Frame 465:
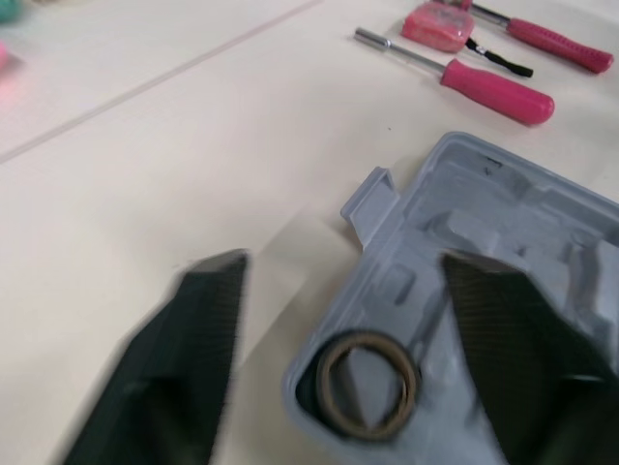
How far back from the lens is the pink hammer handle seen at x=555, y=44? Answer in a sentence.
Seen from the camera, the pink hammer handle seen at x=555, y=44 lies at a depth of 36.7 cm.
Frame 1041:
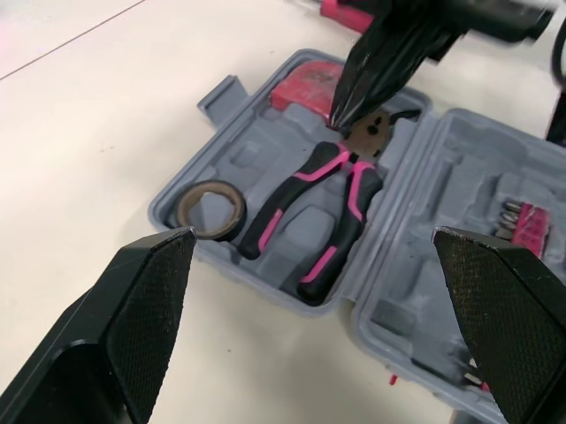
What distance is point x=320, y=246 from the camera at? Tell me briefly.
The image puts point x=320, y=246 at a depth of 20.8 cm.
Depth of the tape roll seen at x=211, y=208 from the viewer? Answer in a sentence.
The range from the camera to the tape roll seen at x=211, y=208 is 21.5 cm.
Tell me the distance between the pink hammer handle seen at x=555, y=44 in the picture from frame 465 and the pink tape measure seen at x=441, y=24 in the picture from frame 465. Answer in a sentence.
distance from the pink hammer handle seen at x=555, y=44 in the picture from frame 465 to the pink tape measure seen at x=441, y=24 in the picture from frame 465 is roughly 12.0 cm
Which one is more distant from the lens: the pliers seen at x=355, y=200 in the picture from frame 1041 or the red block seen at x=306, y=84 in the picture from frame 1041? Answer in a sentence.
Comparing how far the pliers seen at x=355, y=200 in the picture from frame 1041 and the red block seen at x=306, y=84 in the picture from frame 1041 are from the camera, the farther is the red block.
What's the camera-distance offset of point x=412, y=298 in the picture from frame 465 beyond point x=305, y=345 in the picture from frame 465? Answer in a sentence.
Relative to point x=305, y=345 in the picture from frame 465, point x=412, y=298 in the picture from frame 465 is further back by 2.7 cm.
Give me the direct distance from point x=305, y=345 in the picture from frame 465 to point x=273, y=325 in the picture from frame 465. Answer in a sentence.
The estimated distance from point x=273, y=325 in the picture from frame 465 to point x=305, y=345 in the picture from frame 465 is 2.2 cm.
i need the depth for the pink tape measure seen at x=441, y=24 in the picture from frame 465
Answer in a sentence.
The camera is separated from the pink tape measure seen at x=441, y=24 in the picture from frame 465 by 34.8 cm.
